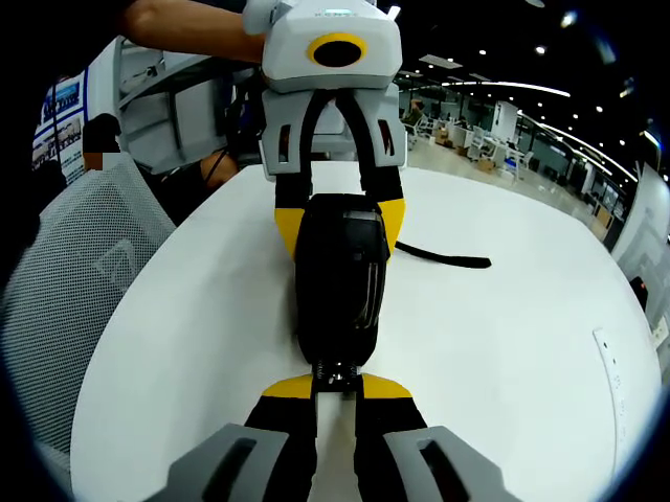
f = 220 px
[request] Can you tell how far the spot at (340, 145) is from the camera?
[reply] 86.4 centimetres
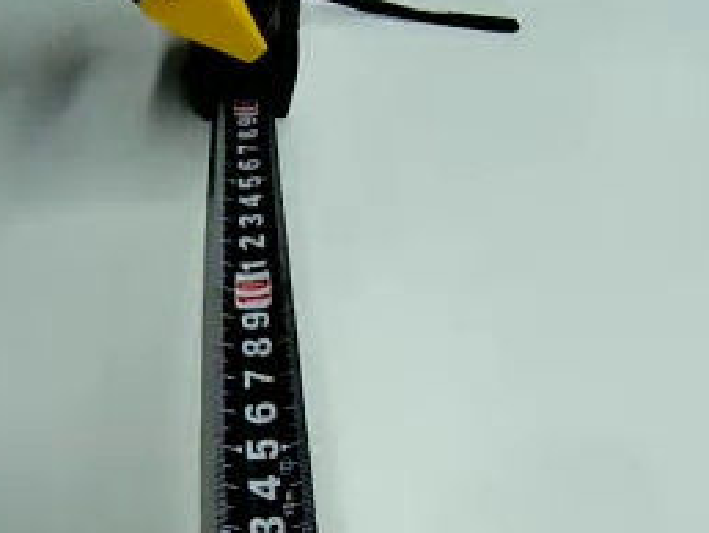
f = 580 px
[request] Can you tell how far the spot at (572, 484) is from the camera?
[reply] 15.4 centimetres
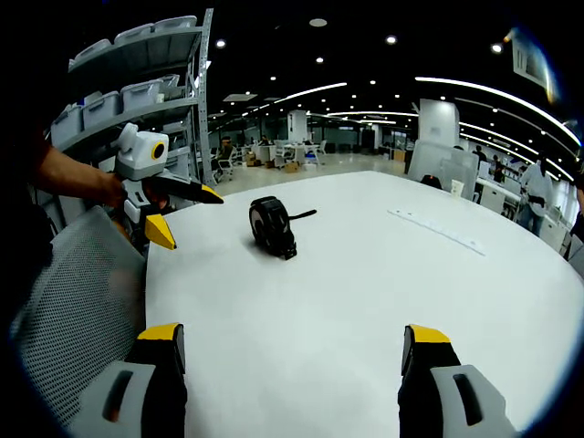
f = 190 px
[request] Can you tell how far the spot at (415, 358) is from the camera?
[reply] 6.3 centimetres
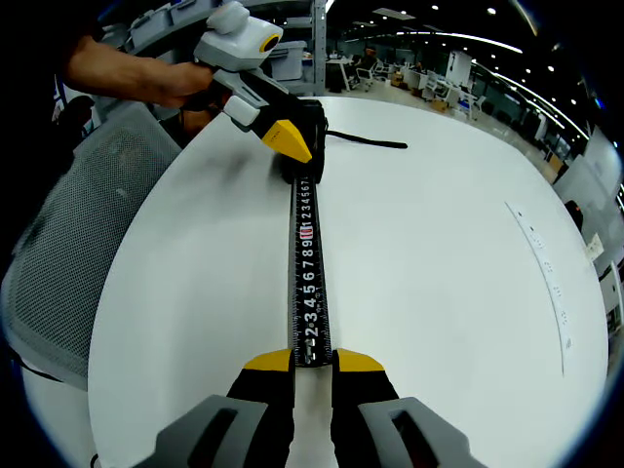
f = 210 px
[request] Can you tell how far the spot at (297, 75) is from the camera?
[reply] 85.2 centimetres
